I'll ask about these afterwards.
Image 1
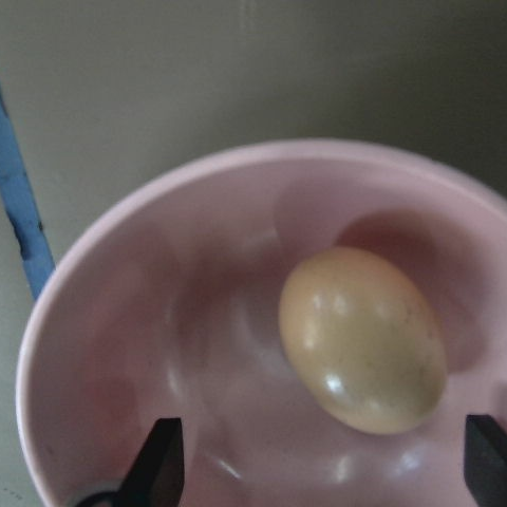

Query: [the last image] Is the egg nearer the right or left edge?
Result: Right.
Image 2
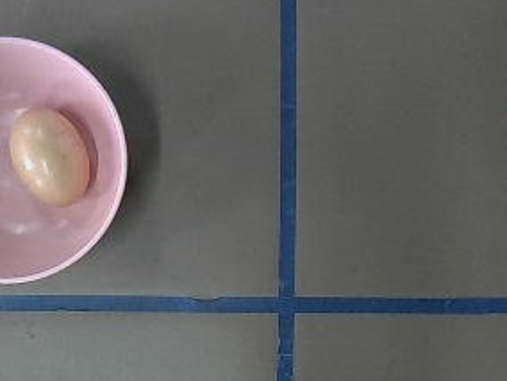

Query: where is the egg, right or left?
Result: Left.
